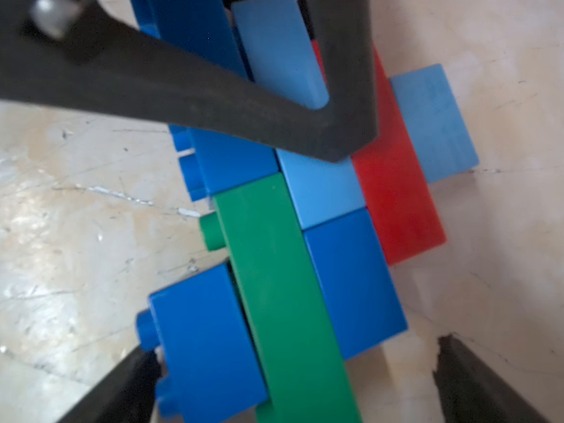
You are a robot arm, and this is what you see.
width across the small blue brick at (191, 322) ... 0.8 inches
the green strip at (312, 415) depth estimate ... 3.2 inches
